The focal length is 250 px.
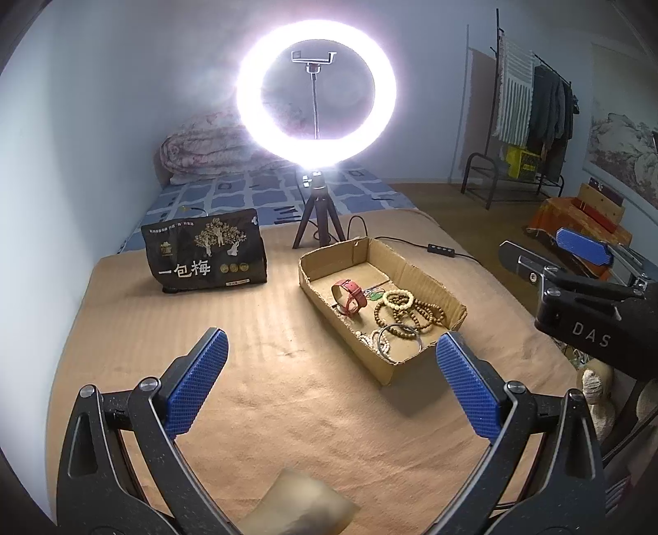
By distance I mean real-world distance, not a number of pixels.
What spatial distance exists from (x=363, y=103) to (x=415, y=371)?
42.4 cm

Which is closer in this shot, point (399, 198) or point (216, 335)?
point (216, 335)

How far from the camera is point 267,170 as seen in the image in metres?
1.105

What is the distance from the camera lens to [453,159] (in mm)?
1922

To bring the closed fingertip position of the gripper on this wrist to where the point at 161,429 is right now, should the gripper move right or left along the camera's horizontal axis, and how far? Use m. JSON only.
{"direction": "left", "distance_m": 0.042}

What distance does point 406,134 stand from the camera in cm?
170.4

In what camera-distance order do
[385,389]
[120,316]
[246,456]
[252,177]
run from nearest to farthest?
[246,456]
[385,389]
[120,316]
[252,177]

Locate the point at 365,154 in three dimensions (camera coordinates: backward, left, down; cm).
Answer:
(-173.6, -26.0, -76.6)

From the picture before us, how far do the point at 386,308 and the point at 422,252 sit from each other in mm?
217

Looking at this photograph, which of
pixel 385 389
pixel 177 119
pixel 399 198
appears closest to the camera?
pixel 385 389

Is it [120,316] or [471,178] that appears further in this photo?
[471,178]

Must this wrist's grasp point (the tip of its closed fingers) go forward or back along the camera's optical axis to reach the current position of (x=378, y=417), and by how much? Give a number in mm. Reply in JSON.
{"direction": "forward", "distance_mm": 141}

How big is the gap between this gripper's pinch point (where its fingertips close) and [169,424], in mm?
93

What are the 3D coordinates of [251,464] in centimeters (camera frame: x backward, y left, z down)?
(-21.3, 9.1, 23.8)

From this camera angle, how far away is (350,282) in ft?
1.280

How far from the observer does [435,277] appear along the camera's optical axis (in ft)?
1.621

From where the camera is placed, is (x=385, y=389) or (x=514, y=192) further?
(x=514, y=192)

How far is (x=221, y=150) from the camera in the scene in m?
0.990

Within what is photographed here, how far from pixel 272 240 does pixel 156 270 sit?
0.930ft

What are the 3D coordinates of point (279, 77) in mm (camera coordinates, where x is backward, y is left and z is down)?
(-1199, 296, -1077)

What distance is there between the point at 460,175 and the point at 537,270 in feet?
7.708

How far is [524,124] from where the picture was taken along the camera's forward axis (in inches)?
55.04

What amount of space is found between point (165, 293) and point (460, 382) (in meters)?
0.520

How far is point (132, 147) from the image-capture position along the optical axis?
26.23 inches

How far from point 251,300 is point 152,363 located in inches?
8.35

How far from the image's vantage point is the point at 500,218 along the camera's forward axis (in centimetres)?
150.8

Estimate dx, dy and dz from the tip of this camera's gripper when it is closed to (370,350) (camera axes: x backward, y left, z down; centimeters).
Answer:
(-15.8, -4.9, 7.5)
